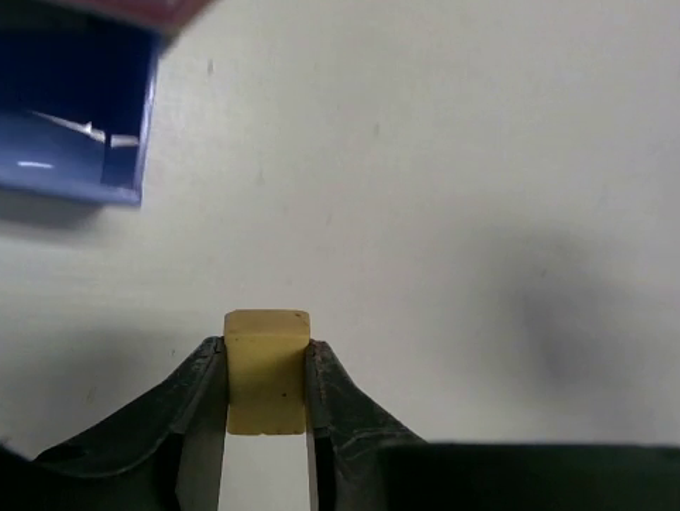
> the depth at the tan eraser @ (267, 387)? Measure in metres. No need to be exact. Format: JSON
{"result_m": 0.14}
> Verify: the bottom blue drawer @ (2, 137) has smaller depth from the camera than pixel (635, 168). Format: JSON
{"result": true}
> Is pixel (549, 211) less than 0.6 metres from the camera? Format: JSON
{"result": true}
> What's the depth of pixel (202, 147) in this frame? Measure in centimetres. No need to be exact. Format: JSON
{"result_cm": 24}
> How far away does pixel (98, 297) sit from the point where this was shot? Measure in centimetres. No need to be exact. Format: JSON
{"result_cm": 22}
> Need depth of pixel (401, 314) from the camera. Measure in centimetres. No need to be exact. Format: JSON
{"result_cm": 31}
